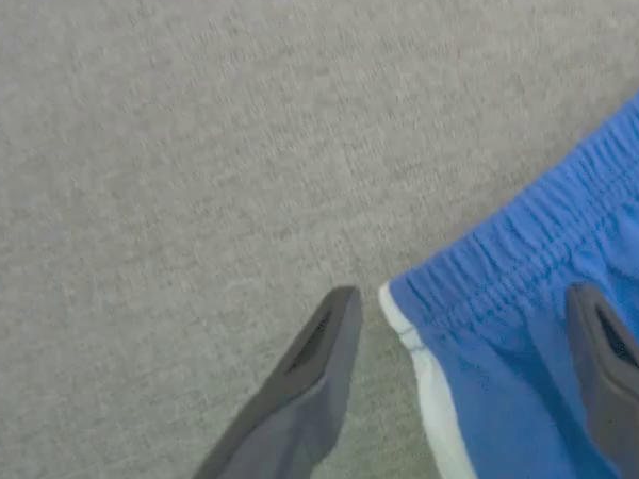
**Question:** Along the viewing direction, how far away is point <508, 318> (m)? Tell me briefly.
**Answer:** The camera sees point <508, 318> at a depth of 0.121 m.

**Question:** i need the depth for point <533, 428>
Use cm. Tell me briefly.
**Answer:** Measured from the camera, point <533, 428> is 11.1 cm away.

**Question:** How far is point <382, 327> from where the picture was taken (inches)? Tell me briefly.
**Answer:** Along the camera's viewing axis, point <382, 327> is 5.3 in out.

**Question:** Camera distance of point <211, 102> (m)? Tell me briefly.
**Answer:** In camera coordinates, point <211, 102> has a depth of 0.173 m.

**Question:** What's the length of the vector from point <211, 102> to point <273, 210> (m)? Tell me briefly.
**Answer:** A straight line from point <211, 102> to point <273, 210> would be 0.043 m long.

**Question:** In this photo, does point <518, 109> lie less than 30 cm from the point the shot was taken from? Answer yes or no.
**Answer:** Yes

